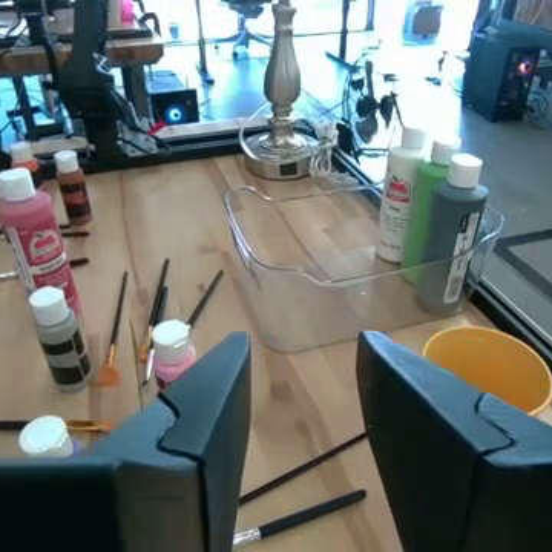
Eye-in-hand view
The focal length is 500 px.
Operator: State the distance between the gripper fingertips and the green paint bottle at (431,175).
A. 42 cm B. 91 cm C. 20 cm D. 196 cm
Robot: A
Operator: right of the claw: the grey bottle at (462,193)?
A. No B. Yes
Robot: B
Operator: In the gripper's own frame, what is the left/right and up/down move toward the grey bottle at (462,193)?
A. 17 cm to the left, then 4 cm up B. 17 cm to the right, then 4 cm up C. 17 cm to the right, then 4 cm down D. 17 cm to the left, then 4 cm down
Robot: C
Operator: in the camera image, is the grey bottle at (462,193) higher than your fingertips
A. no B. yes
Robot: B
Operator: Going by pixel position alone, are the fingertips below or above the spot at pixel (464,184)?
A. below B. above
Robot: A
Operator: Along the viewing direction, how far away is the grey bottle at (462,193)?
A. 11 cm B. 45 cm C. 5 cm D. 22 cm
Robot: B
